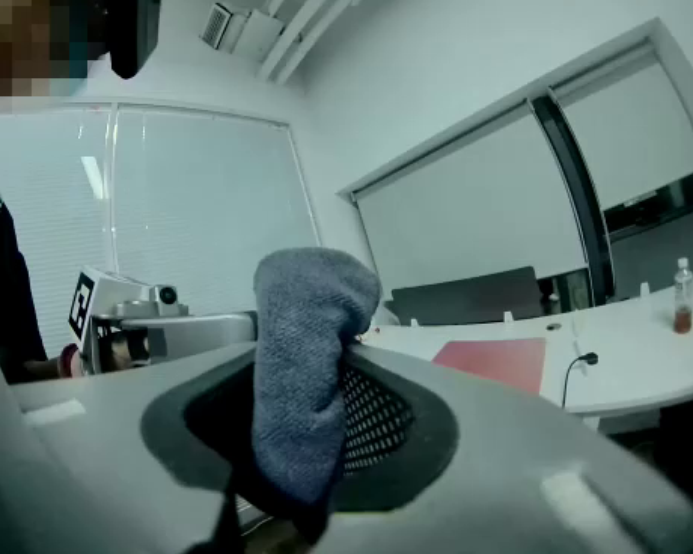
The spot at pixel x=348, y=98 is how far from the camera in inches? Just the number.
48.0
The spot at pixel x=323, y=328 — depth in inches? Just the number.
3.5
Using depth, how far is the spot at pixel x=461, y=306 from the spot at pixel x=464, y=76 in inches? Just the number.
43.8
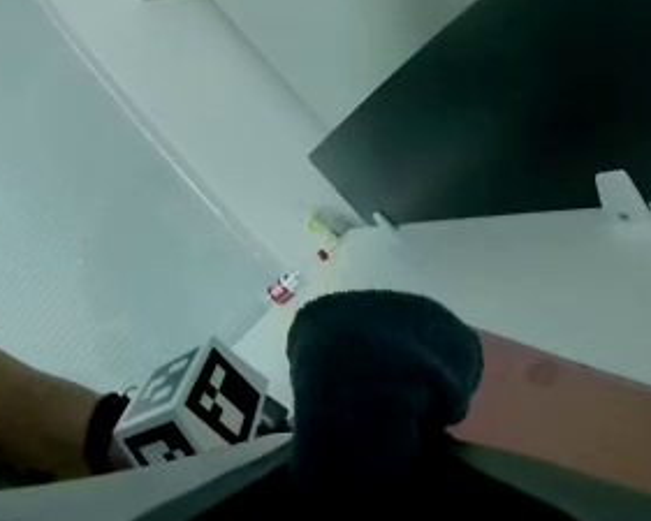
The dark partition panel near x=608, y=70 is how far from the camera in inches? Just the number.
7.4
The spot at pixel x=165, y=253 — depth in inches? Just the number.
38.0
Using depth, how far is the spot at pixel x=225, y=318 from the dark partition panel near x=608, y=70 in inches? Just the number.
40.4
